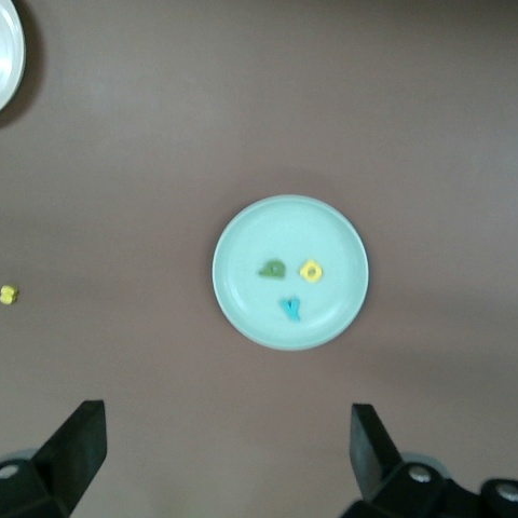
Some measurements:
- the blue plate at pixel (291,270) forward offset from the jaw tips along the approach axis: 39.0 centimeters
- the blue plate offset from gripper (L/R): right by 5.7 centimeters
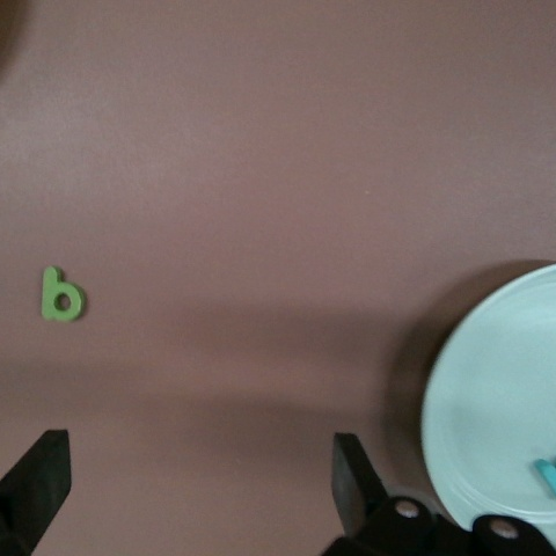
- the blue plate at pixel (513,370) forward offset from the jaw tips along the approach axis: 12.1 centimeters
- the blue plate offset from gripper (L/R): right by 19.2 centimeters
